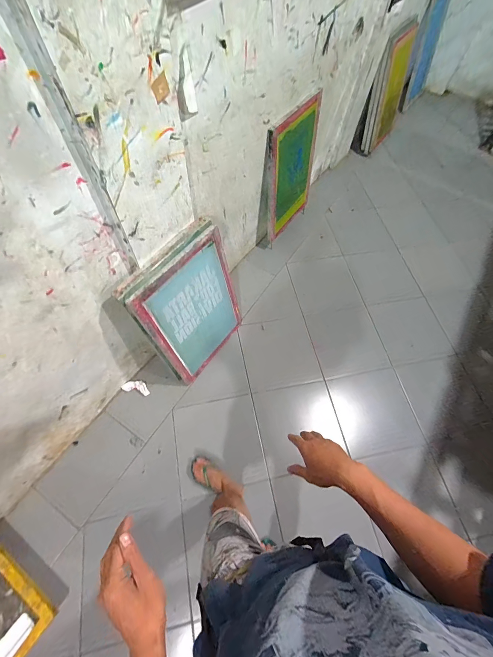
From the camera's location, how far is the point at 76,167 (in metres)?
0.688

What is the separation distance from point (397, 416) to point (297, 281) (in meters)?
1.088

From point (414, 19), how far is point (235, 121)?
1.813 metres

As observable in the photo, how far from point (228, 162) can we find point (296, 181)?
0.652m

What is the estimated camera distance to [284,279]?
177.5 cm

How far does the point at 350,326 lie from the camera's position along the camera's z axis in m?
1.914

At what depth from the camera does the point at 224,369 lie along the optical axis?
58.64 inches

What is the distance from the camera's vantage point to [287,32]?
3.337ft

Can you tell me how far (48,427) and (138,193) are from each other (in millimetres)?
992

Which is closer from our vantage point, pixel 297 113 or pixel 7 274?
pixel 7 274

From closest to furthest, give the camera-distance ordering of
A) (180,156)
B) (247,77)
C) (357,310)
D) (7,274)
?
(7,274) → (180,156) → (247,77) → (357,310)

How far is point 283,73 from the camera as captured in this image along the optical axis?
3.672ft

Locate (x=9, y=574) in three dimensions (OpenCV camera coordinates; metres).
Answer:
(-0.866, 0.899, 1.059)

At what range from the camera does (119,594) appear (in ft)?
1.231

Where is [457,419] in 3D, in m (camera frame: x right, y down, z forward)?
(1.105, 0.477, 1.515)

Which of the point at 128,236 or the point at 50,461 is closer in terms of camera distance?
the point at 128,236

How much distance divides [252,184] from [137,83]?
2.793 ft

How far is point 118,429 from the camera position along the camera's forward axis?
140.4 centimetres

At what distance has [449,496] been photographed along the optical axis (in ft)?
4.574

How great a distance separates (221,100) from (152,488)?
1.554 m

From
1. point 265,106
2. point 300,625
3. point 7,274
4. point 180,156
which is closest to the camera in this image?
point 300,625

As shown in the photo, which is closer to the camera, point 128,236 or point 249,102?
point 128,236

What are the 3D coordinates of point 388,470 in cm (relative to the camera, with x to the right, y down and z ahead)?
(77.6, 77.8, 158.7)
